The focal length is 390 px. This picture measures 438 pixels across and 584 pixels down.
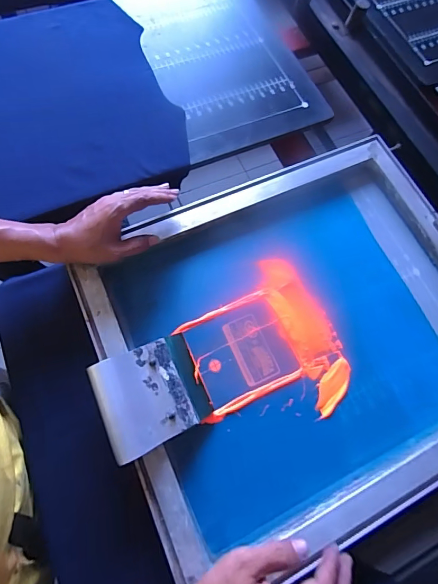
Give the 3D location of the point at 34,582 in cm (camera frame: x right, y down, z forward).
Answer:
(-19.3, 28.5, 44.9)

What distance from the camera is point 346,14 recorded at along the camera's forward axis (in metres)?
0.676

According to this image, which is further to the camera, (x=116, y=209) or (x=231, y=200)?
(x=231, y=200)

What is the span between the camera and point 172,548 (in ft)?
1.489

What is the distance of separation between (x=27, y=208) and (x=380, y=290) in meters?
0.514

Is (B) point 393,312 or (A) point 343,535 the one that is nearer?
(A) point 343,535

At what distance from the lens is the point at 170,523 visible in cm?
45.6

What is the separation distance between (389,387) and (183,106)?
1.644ft

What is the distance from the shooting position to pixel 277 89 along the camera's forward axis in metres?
0.633

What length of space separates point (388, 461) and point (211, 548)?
0.726ft

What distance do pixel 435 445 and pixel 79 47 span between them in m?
0.780

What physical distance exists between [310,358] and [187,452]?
0.189 meters

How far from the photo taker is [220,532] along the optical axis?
0.483 meters

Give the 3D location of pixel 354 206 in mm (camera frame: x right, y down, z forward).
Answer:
(200, -138, 601)

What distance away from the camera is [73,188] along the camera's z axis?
1.781 feet

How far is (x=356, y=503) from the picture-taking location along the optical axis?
494mm

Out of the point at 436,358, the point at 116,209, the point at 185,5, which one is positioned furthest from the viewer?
the point at 185,5

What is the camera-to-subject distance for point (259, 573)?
0.407m

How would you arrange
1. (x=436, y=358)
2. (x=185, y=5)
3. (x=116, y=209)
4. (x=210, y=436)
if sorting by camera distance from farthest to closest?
(x=185, y=5), (x=436, y=358), (x=210, y=436), (x=116, y=209)

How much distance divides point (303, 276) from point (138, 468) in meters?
0.311

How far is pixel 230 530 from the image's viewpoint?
1.590 ft

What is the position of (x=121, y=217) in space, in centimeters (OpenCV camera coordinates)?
(-11.7, -9.2, 44.7)

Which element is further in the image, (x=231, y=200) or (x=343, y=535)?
(x=231, y=200)
